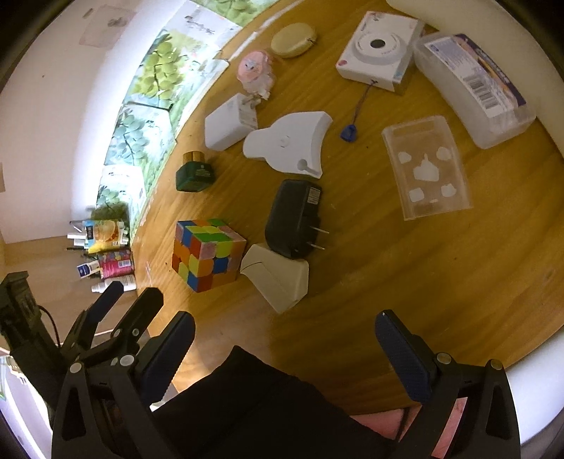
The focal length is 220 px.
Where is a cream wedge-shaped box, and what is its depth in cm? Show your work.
Position in the image: (279, 277)
Opposite edges: (252, 244), (302, 298)
Span in pixels = √((302 - 252)² + (298 - 244)²) = 74 px
Real span ≈ 6.1 cm
Depth = focal length × real span / span in pixels = 220 × 6.1 / 74 = 18.1 cm
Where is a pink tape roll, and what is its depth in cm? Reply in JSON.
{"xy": [255, 72], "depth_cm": 17.2}
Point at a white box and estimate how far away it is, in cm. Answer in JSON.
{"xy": [229, 122], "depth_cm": 18.3}
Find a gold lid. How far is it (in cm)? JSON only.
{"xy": [193, 157], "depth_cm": 22.3}
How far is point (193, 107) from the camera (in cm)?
26.1
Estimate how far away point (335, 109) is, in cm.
15.1
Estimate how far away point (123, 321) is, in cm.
11.0
